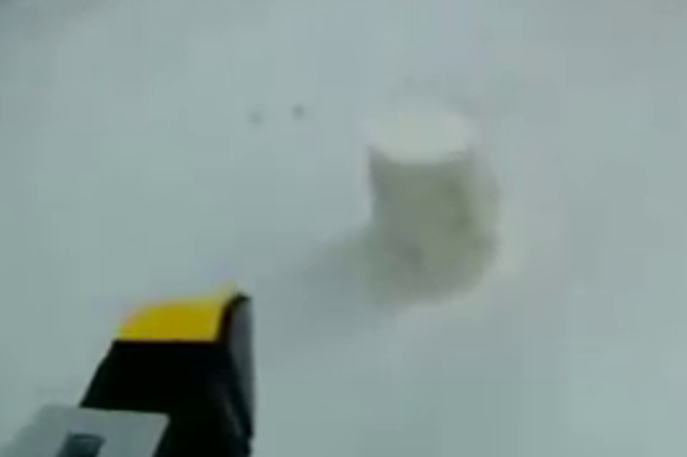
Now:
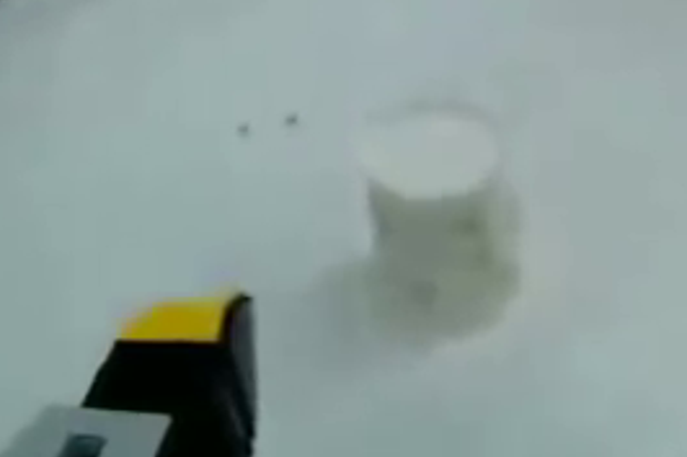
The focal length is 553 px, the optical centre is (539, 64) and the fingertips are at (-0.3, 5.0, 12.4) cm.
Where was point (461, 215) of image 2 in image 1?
[453, 208]
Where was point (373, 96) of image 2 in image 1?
[371, 96]
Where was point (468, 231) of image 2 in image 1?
[461, 223]
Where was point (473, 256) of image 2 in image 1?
[466, 247]
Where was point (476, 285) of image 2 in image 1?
[469, 274]
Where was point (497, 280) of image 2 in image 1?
[489, 269]
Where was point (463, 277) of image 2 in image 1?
[456, 266]
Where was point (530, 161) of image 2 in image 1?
[519, 158]
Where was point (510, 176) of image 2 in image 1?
[499, 172]
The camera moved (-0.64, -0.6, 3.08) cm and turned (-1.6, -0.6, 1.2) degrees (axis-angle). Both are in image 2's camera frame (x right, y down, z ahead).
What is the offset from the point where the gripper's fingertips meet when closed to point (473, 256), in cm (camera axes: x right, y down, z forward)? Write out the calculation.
Same point in image 1: (466, 247)
Lens distortion: too large to triangulate
Depth ~ 20.1 cm
Right of the camera ~ -2.5 cm
Down from the camera ~ 7.3 cm
Offset = (right, down, depth) - fingertips = (-2.5, 7.3, 20.1) - (-0.3, 5.0, 12.4) = (-2.2, 2.3, 7.7) cm
Would the fingertips close on that exact spot? no
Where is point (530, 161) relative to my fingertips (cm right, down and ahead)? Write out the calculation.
Same point in image 1: (519, 158)
Lens distortion: small
Without the rotation = (519, 158) rotated by (1.6, 0.6, -1.2) degrees = (527, 142)
Disparity in y = 142 - 161 = -19 px
Pixels from centre = 142 - 64 = 78 px
Depth = (focal length * move down - pixels from centre * move ahead) / disparity = (553 * (-0.6) - 78 * 3.08) / (-19) = (-331.8 - 240.24) / (-19) = -572.04 / (-19) = 30.1 cm
Right of the camera = (x - centre x) * depth / focal length = (530 - 539) * 30.1 / 553 = -0.5 cm
Down from the camera = (y - centre y) * depth / focal length = (161 - 64) * 30.1 / 553 = 5.3 cm
Offset = (right, down, depth) - fingertips = (-0.5, 5.3, 30.1) - (-0.3, 5.0, 12.4) = (-0.2, 0.3, 17.7) cm
Would the fingertips close on that exact spot? no
